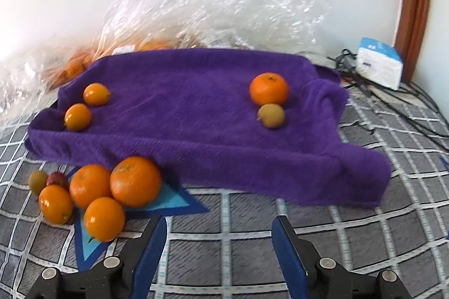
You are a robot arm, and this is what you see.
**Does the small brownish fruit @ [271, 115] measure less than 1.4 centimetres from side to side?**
No.

